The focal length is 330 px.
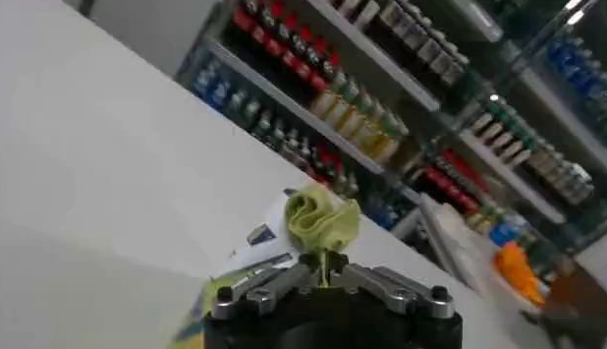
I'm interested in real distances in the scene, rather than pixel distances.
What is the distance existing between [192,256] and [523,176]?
1.719m

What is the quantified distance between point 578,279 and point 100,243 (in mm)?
1203

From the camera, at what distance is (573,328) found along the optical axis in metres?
0.895

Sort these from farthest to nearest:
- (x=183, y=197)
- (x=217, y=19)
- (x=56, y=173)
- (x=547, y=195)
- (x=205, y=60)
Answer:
1. (x=547, y=195)
2. (x=205, y=60)
3. (x=217, y=19)
4. (x=183, y=197)
5. (x=56, y=173)

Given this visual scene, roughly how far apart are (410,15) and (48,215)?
1.306m

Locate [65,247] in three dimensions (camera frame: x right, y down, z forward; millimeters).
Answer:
(-187, 57, 251)

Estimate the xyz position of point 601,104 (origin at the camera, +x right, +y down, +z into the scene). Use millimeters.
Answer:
(1316, -308, 1431)

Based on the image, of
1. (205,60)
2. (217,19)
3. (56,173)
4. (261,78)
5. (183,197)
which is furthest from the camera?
(205,60)

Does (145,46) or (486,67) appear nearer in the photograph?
(486,67)

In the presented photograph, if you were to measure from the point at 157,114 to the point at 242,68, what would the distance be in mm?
834

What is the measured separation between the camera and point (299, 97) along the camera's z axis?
1338 mm

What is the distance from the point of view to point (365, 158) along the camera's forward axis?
1420mm

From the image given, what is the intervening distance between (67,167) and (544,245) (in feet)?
6.766

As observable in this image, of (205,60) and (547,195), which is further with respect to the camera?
(547,195)

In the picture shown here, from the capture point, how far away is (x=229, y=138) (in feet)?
1.888

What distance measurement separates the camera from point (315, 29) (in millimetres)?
1472

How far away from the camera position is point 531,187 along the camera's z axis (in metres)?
1.579

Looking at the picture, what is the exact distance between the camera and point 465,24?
1353mm

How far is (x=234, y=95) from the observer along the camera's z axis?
132.9 cm

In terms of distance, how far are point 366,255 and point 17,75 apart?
0.549 metres

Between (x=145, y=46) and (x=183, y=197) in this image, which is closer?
(x=183, y=197)

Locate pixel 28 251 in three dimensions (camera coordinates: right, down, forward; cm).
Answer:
(-19.9, 5.6, 23.2)

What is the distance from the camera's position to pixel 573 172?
1546 millimetres
